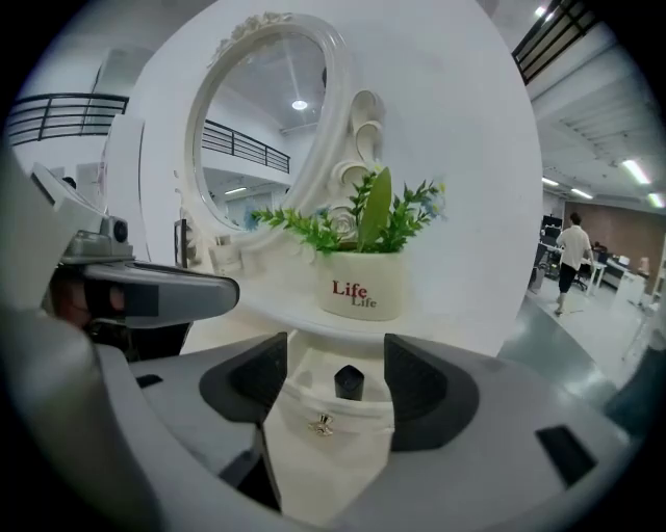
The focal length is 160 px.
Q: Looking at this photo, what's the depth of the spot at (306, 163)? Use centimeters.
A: 24.0 centimeters.
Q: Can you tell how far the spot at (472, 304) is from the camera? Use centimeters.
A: 26.6 centimeters.
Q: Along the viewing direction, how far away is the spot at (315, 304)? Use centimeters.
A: 21.7 centimeters.
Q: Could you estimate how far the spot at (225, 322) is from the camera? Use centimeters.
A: 30.6 centimeters.
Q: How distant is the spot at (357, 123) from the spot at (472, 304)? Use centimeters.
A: 41.1 centimeters.
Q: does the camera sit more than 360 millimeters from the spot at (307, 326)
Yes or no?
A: No.
